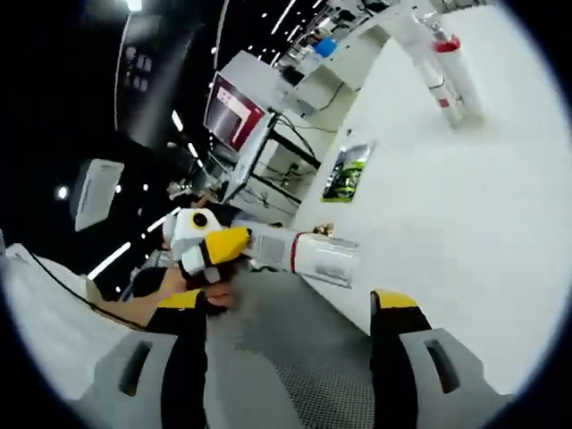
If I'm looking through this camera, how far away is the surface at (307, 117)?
I'd estimate 407.5 centimeters.

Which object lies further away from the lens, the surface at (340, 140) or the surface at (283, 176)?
The surface at (283, 176) is the more distant one.

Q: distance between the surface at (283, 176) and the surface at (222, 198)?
182.7 centimeters or so.

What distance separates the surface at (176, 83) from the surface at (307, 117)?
Roughly 413.8 centimeters in a straight line.

